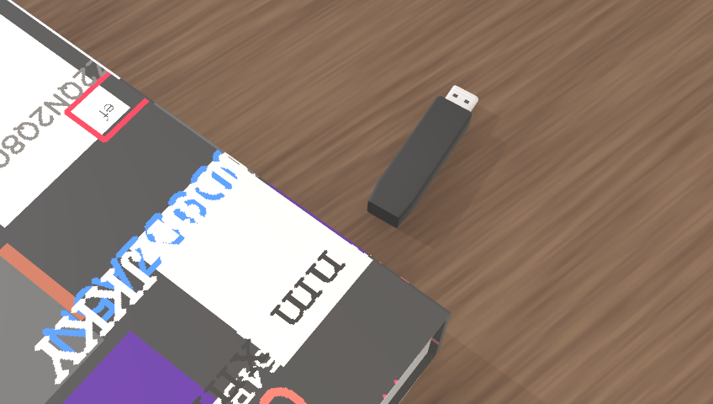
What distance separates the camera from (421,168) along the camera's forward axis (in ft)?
0.885

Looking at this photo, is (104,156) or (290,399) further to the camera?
(104,156)

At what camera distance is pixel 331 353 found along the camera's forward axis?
225 millimetres

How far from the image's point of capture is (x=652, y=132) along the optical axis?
0.286 m

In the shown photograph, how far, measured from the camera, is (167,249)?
235mm

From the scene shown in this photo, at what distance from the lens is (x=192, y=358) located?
223 millimetres

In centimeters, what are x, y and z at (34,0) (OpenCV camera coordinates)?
(-9.6, -6.0, 30.1)

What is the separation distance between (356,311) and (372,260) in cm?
1.3

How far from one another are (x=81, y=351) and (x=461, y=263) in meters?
0.099

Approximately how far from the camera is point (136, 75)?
290mm

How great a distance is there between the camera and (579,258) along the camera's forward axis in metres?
0.268

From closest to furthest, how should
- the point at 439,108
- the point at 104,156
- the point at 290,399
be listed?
the point at 290,399
the point at 104,156
the point at 439,108

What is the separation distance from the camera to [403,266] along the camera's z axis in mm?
265

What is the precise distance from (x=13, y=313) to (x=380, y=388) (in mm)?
84

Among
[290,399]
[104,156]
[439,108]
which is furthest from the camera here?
[439,108]

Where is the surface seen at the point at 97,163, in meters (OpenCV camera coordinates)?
(-0.063, -0.009, 0.245)

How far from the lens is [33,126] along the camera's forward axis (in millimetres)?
249

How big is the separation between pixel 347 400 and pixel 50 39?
4.80 inches

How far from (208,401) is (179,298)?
0.99 inches

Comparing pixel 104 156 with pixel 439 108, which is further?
pixel 439 108

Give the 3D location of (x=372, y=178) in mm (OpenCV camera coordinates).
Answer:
(4, -6, 277)

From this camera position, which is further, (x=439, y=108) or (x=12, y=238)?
(x=439, y=108)

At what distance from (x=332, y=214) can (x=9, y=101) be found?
0.285ft
